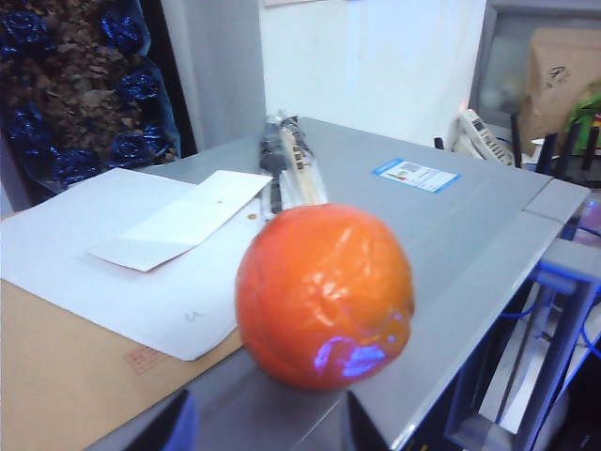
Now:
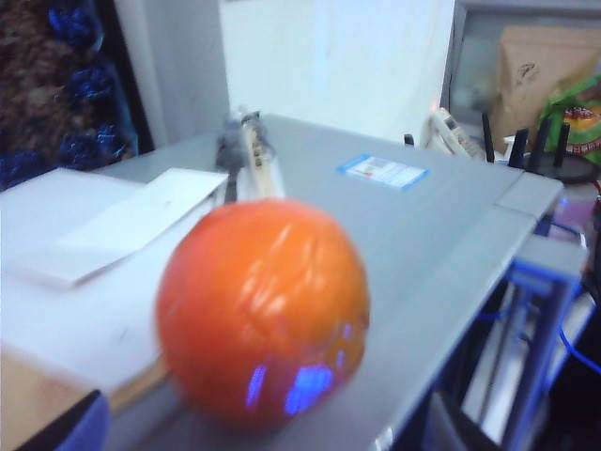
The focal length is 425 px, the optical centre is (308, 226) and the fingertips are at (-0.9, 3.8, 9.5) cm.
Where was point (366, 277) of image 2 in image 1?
[412, 274]
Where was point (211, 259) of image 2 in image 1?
[281, 256]
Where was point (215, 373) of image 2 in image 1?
[289, 347]
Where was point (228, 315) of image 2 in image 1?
[301, 301]
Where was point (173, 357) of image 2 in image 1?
[253, 333]
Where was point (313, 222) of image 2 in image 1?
[369, 225]
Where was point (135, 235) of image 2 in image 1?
[193, 231]
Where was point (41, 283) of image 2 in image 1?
[116, 270]
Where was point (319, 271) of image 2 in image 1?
[375, 267]
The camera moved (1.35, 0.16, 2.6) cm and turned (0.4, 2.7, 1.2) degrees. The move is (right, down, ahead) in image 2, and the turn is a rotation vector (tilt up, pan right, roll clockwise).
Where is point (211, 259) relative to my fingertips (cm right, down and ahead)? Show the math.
Same point in image 1: (281, 256)
Lens distortion: small
Corrected for the turn = (281, 256) rotated by (-0.4, -2.7, -1.2) degrees = (261, 260)
Disparity in x = 261 - 211 = 50 px
Pixels from centre = 261 - 308 = -47 px
Depth = (focal length * move right - pixels from centre * move ahead) / disparity = (425 * 1.35 - (-47) * 2.6) / 50 = (573.75 - (-122.2)) / 50 = 695.95 / 50 = 13.9 cm
Right of the camera = (x - centre x) * depth / focal length = (211 - 308) * 13.9 / 425 = -3.2 cm
Down from the camera = (y - centre y) * depth / focal length = (259 - 226) * 13.9 / 425 = 1.1 cm
From the fingertips = (right, down, depth) - fingertips = (-3.2, 1.1, 13.9) - (-0.9, 3.8, 9.5) = (-2.3, -2.7, 4.4) cm
If I closed now, would that point be between the fingertips? no
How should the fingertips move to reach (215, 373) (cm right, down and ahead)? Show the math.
Same point in image 1: (289, 347)
Lens distortion: small
Corrected for the turn = (289, 347) rotated by (-0.4, -2.7, -1.2) degrees = (271, 351)
Disparity in x = 271 - 215 = 56 px
Pixels from centre = 271 - 308 = -37 px
Depth = (focal length * move right - pixels from centre * move ahead) / disparity = (425 * 1.35 - (-37) * 2.6) / 56 = (573.75 - (-96.2)) / 56 = 669.95 / 56 = 12.0 cm
Right of the camera = (x - centre x) * depth / focal length = (215 - 308) * 12.0 / 425 = -2.6 cm
Down from the camera = (y - centre y) * depth / focal length = (373 - 226) * 12.0 / 425 = 4.2 cm
From the fingertips = (right, down, depth) - fingertips = (-2.6, 4.2, 12.0) - (-0.9, 3.8, 9.5) = (-1.7, 0.4, 2.5) cm
If I closed now, would that point be between the fingertips? no
